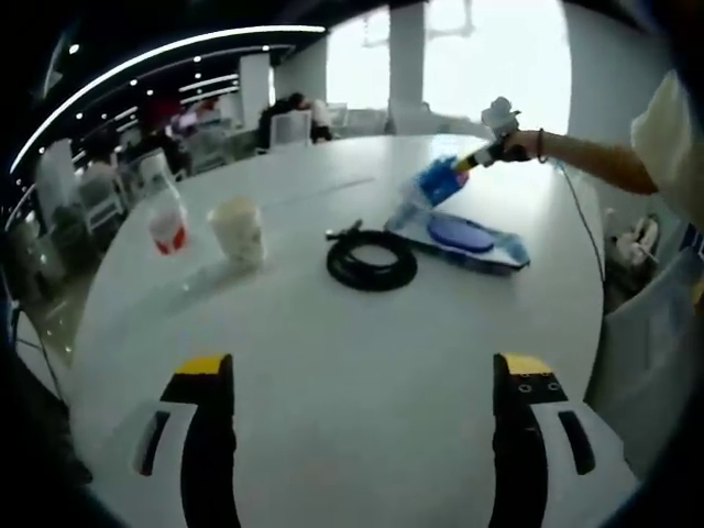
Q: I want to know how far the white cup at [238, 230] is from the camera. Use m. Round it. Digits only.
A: 0.24
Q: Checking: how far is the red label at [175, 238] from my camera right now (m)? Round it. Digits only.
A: 0.20
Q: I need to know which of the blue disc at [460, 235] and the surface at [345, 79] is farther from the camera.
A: surface at [345, 79]
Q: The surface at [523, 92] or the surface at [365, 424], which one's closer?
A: surface at [365, 424]
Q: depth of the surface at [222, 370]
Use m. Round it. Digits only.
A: 0.08
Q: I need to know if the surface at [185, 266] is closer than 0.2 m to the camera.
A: no
